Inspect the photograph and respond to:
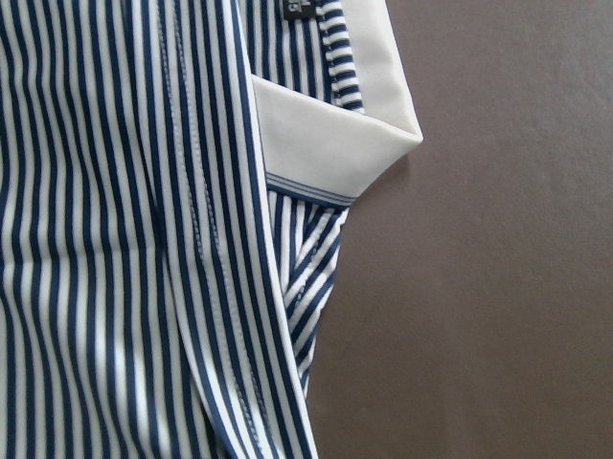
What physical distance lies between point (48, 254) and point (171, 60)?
0.088 metres

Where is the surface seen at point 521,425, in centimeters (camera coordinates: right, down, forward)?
(8.3, 7.7, 17.1)

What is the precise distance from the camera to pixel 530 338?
0.177 meters

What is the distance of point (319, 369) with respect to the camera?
0.557ft

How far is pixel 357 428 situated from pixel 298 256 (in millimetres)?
69

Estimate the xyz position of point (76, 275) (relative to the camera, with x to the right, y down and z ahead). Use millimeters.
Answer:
(-86, 18, 165)

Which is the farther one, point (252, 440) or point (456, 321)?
point (456, 321)

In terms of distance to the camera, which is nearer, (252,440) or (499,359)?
(252,440)

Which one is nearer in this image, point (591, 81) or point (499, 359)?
point (499, 359)

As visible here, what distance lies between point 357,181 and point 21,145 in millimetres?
132

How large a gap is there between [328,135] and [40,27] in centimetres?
12.3

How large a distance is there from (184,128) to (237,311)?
0.238ft

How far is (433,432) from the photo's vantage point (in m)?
0.169

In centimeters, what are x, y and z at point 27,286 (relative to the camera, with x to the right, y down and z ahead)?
(-10.2, 2.1, 16.1)

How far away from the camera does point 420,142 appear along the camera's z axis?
173 mm

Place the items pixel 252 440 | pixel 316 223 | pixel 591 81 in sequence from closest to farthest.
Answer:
1. pixel 252 440
2. pixel 316 223
3. pixel 591 81

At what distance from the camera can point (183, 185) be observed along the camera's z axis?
167 mm

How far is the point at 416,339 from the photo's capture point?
0.571 feet

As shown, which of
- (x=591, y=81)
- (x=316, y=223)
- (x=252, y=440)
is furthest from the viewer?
(x=591, y=81)

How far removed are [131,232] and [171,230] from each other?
0.053ft

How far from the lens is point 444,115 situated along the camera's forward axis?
190 millimetres

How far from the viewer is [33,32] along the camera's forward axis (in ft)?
0.580

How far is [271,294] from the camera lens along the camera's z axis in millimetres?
159
